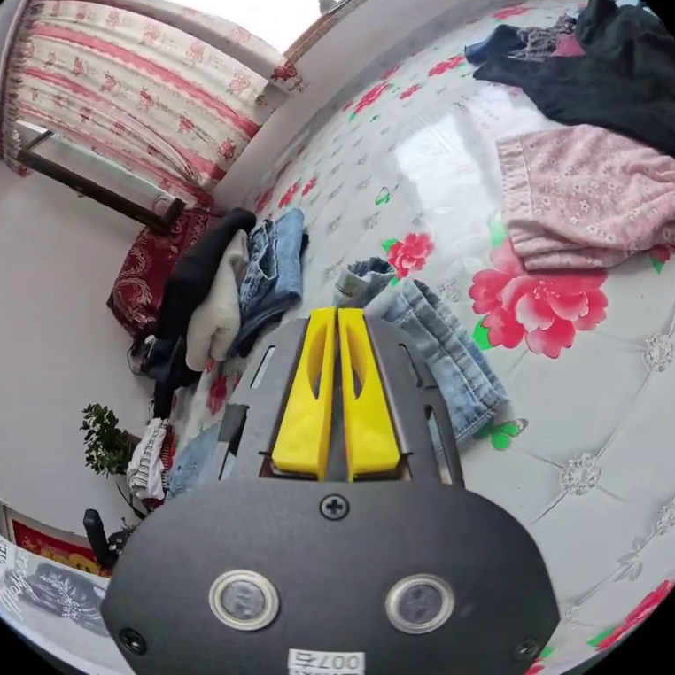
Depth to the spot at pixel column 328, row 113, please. 105.3 centimetres.
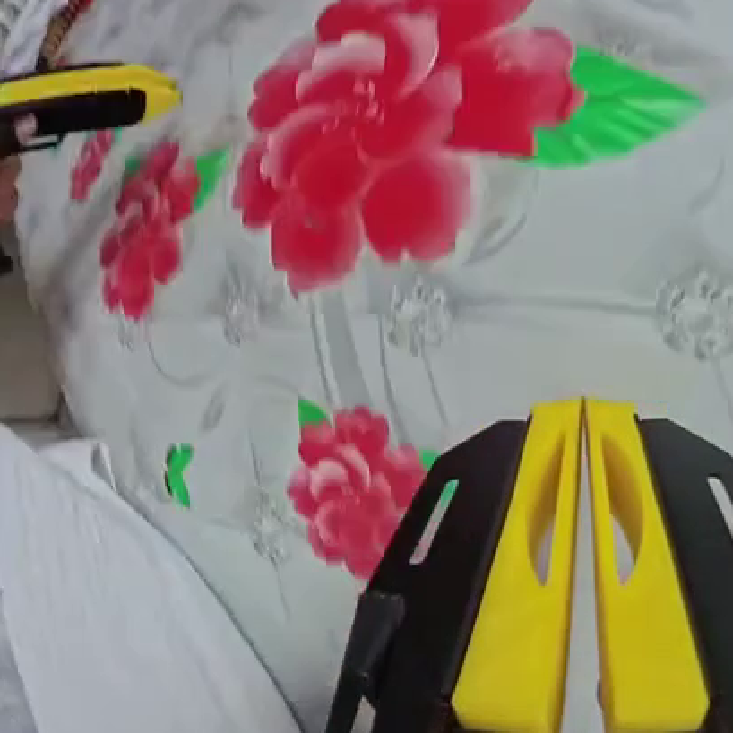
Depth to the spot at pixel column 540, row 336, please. 19.4 centimetres.
